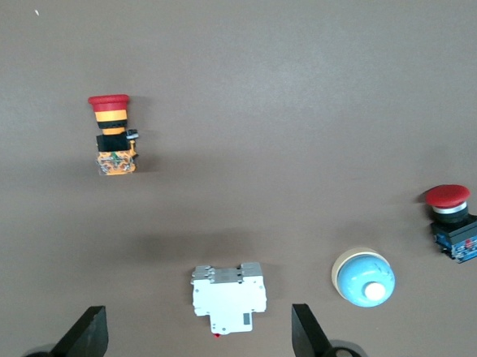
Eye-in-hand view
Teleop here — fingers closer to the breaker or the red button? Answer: breaker
